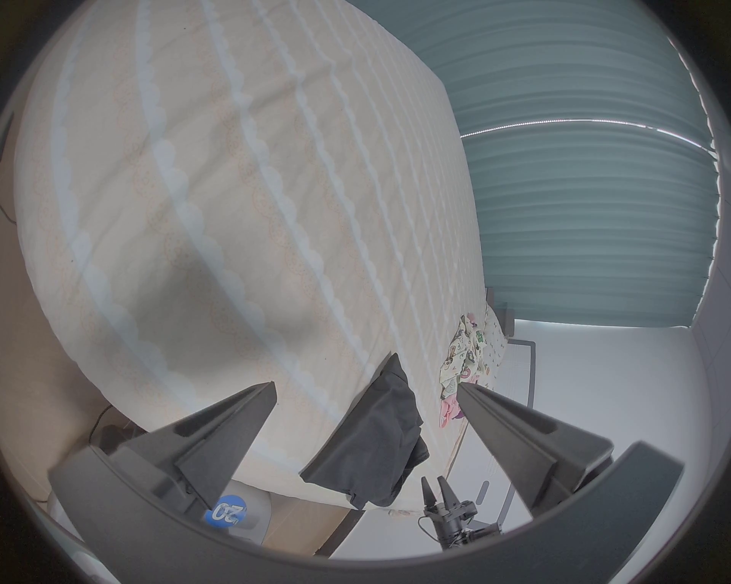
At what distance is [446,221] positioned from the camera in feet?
1.723

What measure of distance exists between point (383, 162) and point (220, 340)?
1.022 feet

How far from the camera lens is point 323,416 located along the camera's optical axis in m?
0.197

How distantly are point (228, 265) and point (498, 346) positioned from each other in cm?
172.6

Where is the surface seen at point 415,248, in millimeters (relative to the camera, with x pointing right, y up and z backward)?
(96, 84, -365)

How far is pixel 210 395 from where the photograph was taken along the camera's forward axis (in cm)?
11.3

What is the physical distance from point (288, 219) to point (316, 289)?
7.1cm

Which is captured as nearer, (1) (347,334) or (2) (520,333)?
(1) (347,334)

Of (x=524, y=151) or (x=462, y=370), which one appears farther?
(x=524, y=151)

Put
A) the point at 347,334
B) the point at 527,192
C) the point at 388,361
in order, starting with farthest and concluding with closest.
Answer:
the point at 527,192
the point at 388,361
the point at 347,334

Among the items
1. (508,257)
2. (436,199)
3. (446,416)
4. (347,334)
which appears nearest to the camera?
(347,334)

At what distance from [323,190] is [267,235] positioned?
8.3 cm

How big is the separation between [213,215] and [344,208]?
138mm

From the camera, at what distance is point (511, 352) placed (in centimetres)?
140.1

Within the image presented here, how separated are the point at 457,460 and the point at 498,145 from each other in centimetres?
210.5

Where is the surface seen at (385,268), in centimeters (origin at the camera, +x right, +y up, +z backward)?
(3.1, 3.5, -28.7)

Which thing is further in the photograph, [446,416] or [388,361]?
[446,416]

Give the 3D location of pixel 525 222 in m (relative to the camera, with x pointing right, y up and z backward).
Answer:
(1.228, 0.533, -1.210)

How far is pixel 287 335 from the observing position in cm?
16.6

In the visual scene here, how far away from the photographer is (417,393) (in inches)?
16.33

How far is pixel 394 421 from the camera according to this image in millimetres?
270

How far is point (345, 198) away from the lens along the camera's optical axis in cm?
21.7

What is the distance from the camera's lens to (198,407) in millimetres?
106
